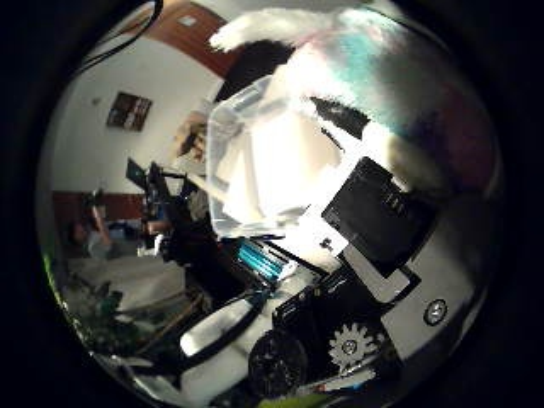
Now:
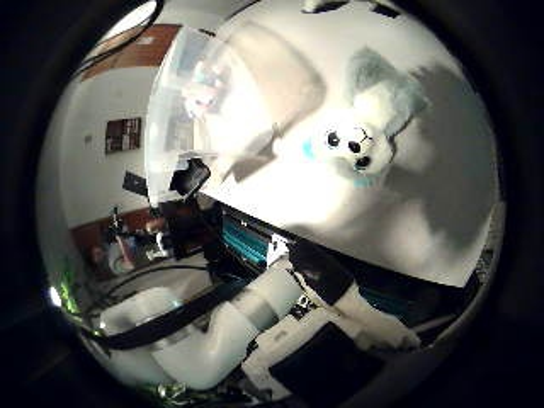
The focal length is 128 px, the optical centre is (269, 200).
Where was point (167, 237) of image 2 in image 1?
[166, 239]
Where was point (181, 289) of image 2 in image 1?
[150, 287]
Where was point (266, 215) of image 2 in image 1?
[294, 250]
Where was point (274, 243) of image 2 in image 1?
[290, 265]
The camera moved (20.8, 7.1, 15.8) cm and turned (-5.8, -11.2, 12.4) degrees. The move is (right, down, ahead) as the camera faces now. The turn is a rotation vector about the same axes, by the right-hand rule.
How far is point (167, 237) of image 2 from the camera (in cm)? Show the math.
Match in image 1: (166, 239)
Lens distortion: too large to triangulate
Depth ≈ 70.5 cm
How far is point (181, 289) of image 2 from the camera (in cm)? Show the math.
Match in image 1: (150, 287)
Lens distortion: too large to triangulate
Depth ≈ 154.3 cm
